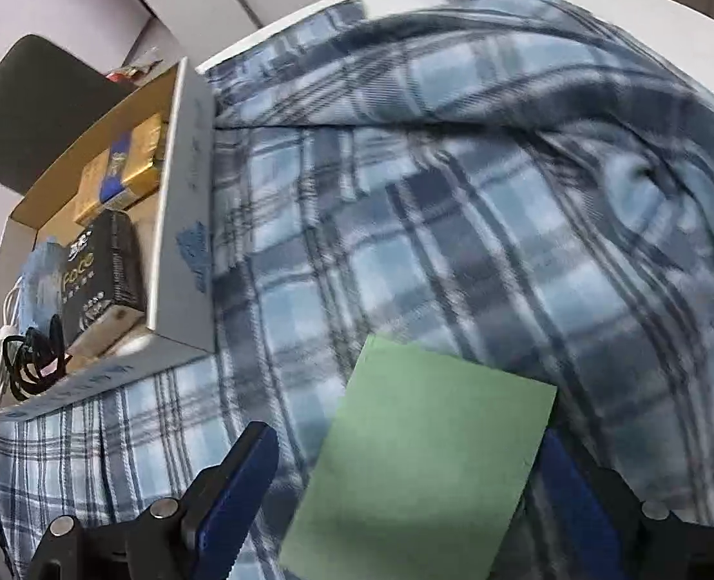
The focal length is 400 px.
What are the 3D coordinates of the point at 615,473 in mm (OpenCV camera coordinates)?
(60, 43, 71)

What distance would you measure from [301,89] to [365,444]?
0.171 metres

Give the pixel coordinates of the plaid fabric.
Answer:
(601,214)

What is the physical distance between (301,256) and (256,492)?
0.334 ft

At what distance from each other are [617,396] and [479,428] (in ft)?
0.144

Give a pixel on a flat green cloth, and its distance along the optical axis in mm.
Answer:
(427,484), 111 mm

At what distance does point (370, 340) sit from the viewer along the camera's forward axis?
0.138m

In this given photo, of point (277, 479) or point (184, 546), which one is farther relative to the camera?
point (277, 479)

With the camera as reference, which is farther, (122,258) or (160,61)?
(160,61)

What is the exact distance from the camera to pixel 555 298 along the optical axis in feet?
0.414

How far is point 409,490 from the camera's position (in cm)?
11.2

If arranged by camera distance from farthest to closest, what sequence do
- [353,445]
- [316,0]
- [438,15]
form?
[316,0] → [438,15] → [353,445]

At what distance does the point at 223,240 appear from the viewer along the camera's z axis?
0.626 ft

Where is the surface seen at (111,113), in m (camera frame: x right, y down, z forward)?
(-0.178, -0.127, 0.221)

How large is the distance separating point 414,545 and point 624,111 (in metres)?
0.158

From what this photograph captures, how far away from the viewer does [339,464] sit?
0.124 meters

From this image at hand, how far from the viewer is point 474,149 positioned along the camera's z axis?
0.514 feet

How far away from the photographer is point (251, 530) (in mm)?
134

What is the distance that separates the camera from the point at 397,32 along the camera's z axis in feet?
0.529
